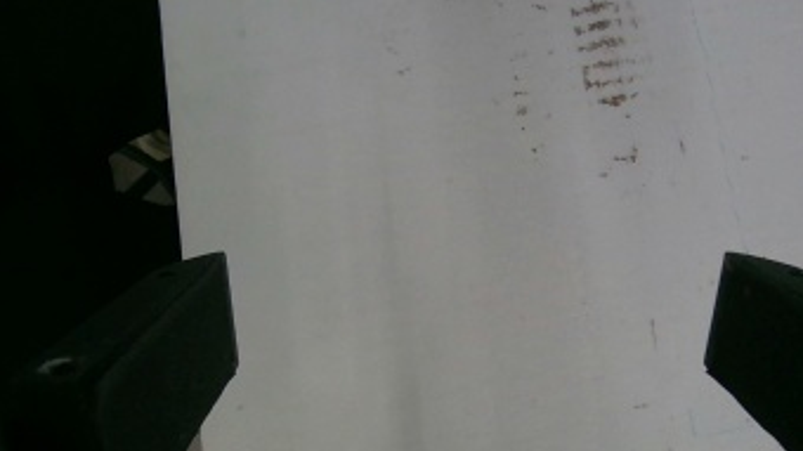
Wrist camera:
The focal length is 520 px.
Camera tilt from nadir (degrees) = 9
